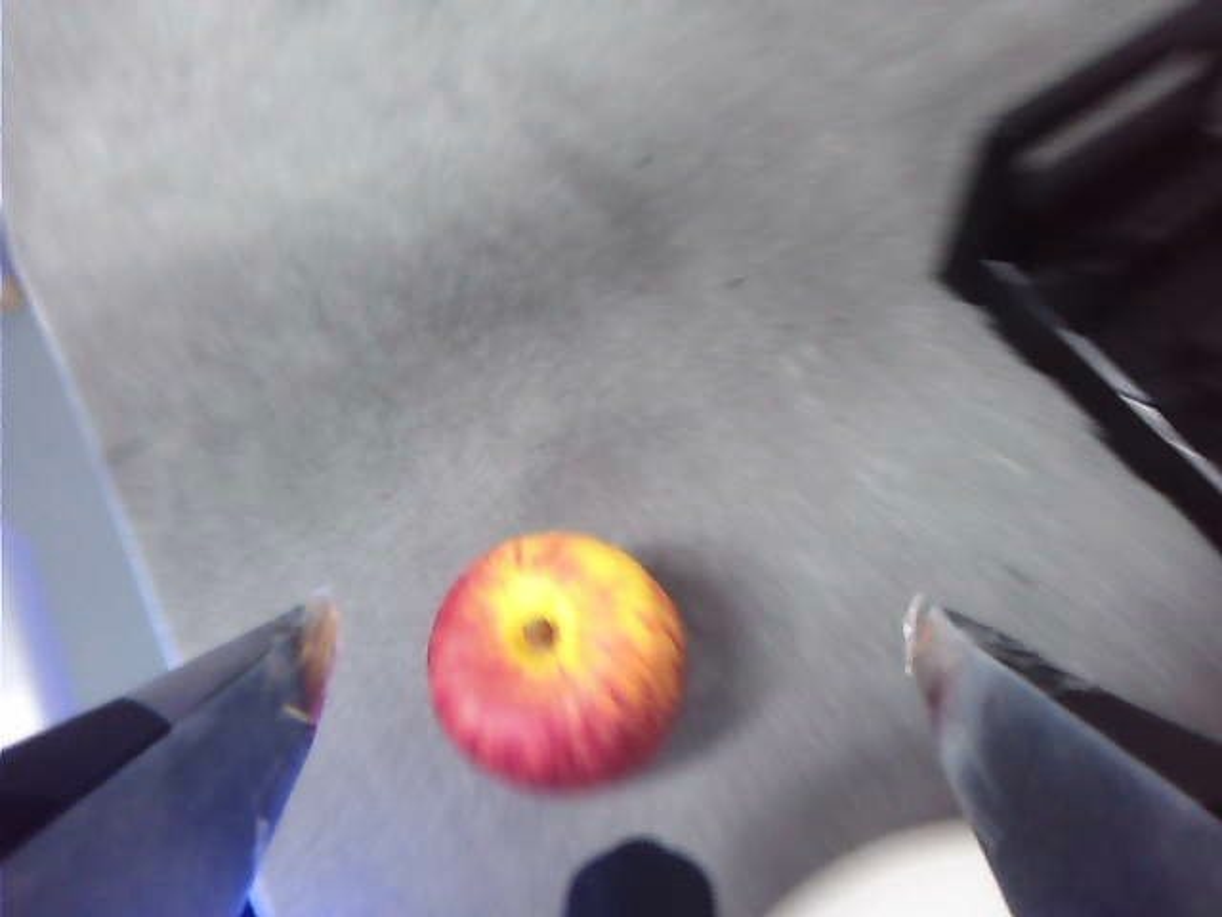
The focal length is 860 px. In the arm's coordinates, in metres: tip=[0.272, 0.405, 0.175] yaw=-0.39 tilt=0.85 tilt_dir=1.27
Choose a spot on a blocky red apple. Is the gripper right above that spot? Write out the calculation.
Blocky red apple: at (556, 660)
Going straight down, the gripper lands at: (661, 737)
Error right in the image ≈ -0.026 m
Error up in the image ≈ 0.016 m
Image right, in the arm's axes = (cos(yaw), sin(yaw)) = (cos(-0.39), sin(-0.39)) = (0.925, -0.380)
Image up, in the arm's axes = (-sin(yaw), cos(yaw)) = (0.380, 0.925)
Move = error right · image right + error up · image up = -0.026 · (0.925, -0.380) + 0.016 · (0.380, 0.925) = (-0.018, 0.025) m
Target = tip + move = (0.272, 0.405) + (-0.018, 0.025) = (0.254, 0.430) m
Distance to move = √((-0.018)² + 0.025²) = 0.031 m
Lined up (within 0.02 m)? 0.031 ≥ 0.02, so no
